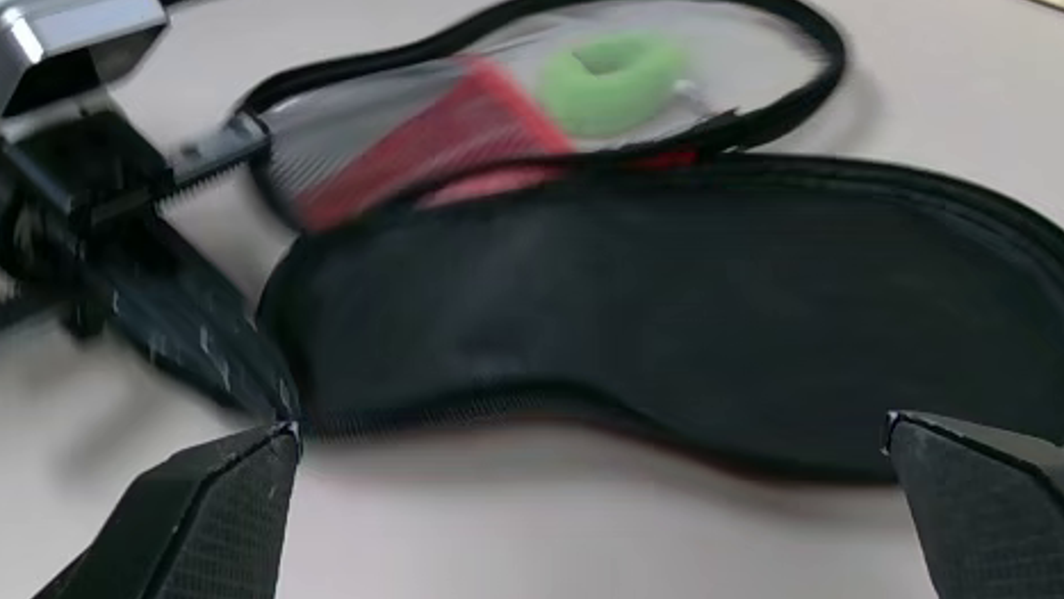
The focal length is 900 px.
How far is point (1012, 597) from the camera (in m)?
0.079
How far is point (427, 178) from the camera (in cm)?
36.4
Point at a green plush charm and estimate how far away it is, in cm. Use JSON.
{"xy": [611, 85], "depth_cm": 39.1}
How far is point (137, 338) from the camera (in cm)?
26.2
